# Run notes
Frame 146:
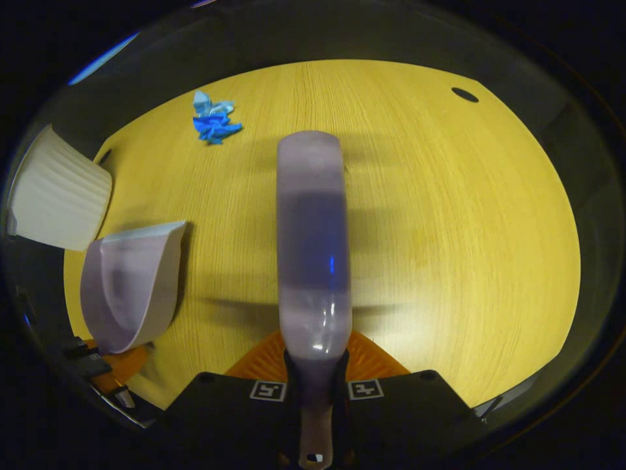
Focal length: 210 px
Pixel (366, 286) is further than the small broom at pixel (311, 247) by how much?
5.7 cm.
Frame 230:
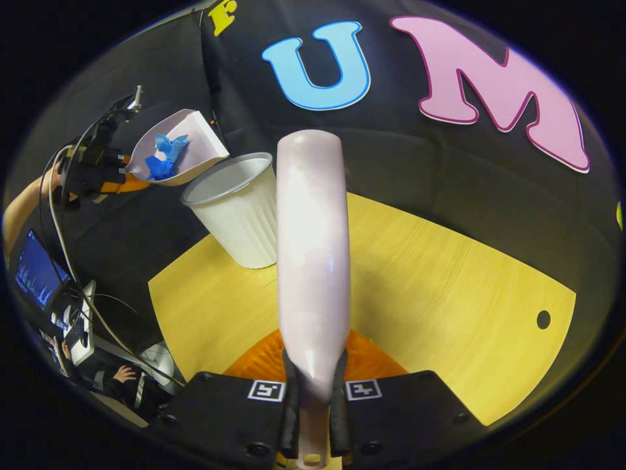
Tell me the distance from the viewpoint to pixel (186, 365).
27.7 cm or so.
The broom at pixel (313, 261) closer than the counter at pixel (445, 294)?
yes
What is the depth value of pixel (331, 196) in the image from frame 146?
I'd say 10.7 cm.
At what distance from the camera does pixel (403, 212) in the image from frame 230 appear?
Close to 45.5 cm.
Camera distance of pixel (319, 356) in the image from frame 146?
It's about 8.9 cm away.
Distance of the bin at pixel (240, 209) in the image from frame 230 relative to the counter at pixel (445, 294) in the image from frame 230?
roughly 38.1 cm
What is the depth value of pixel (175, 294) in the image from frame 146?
It's roughly 15.4 cm from the lens.
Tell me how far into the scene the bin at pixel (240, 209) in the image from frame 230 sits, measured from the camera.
Looks like 32.7 cm.
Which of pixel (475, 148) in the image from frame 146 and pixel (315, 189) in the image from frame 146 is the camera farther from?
That would be pixel (475, 148) in the image from frame 146.
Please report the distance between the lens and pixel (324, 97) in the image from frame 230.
Depth: 37.1 cm.
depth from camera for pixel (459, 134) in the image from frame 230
Estimated at 24.5 cm.
